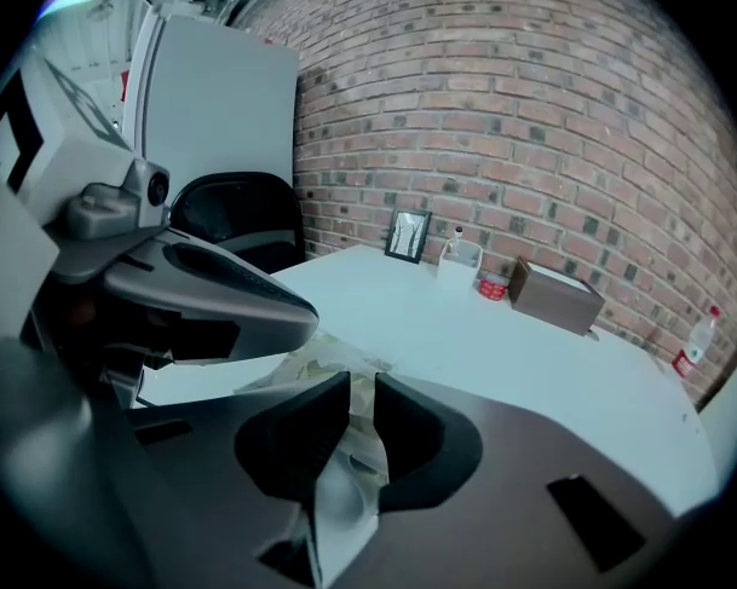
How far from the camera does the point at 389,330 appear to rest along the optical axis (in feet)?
0.901

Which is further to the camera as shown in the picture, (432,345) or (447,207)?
(447,207)

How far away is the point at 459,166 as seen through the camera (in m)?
0.376

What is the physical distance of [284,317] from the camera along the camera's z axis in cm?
7.6

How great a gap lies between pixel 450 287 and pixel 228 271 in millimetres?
415

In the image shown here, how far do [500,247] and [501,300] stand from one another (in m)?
0.145

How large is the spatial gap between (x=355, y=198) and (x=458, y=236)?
14.62 inches

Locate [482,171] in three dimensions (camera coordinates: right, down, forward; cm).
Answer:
(28.3, -30.0, 35.4)

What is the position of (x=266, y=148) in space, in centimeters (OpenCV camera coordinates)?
(-33.3, -47.9, 44.8)

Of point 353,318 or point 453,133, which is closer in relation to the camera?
point 353,318

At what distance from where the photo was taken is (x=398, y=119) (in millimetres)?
386

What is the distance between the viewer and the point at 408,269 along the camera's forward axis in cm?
47.5

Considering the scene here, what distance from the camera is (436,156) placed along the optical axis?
39.3 centimetres

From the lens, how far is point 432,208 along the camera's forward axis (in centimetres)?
46.2

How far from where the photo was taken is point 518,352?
0.792ft

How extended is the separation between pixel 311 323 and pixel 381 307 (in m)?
0.239

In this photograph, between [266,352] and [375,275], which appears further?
[375,275]
